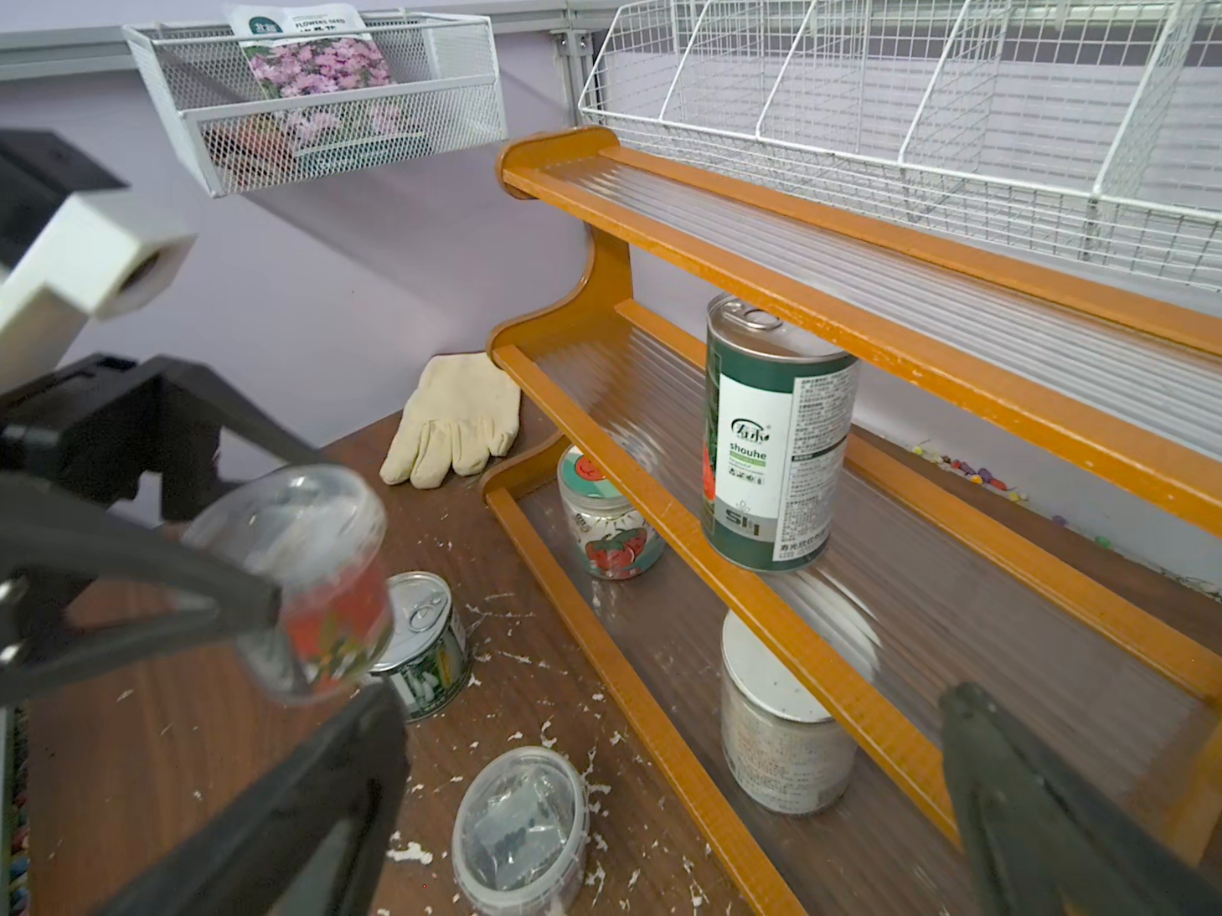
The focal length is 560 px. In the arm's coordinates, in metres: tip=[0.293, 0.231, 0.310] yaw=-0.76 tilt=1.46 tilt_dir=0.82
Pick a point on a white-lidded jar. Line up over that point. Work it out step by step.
White-lidded jar: pixel (787, 746)
Spot straight below the gripper: below the image
Gap right in the image ≈ 0.054 m
Gap up in the image ≈ 0.103 m
Image right, in the arm's axes = (cos(yaw), sin(yaw)) = (cos(-0.76), sin(-0.76)) = (0.725, -0.689)
Image up, in the arm's axes = (-sin(yaw), cos(yaw)) = (0.689, 0.725)
Move = gap right × image right + gap up × image up = 0.054 × (0.725, -0.689) + 0.103 × (0.689, 0.725) = (0.110, 0.037) m
Goal = tip + move = (0.293, 0.231) + (0.110, 0.037) = (0.403, 0.268) m
Length of the move = √(0.110² + 0.037²) = 0.116 m
Already lined up (within 0.02 m)? 0.116 ≥ 0.02, so no
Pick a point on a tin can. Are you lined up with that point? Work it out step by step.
Tin can: pixel (781, 383)
Spot straight below the gripper: below the image
Gap right in the image ≈ 0.046 m
Gap up in the image ≈ 0.150 m
Image right, in the arm's axes = (cos(yaw), sin(yaw)) = (cos(-0.76), sin(-0.76)) = (0.725, -0.689)
Image up, in the arm's axes = (-sin(yaw), cos(yaw)) = (0.689, 0.725)
Move = gap right × image right + gap up × image up = 0.046 × (0.725, -0.689) + 0.150 × (0.689, 0.725) = (0.137, 0.077) m
Goal = tip + move = (0.293, 0.231) + (0.137, 0.077) = (0.430, 0.308) m
Length of the move = √(0.137² + 0.077²) = 0.157 m
Lined up (within 0.02 m)? 0.157 ≥ 0.02, so no
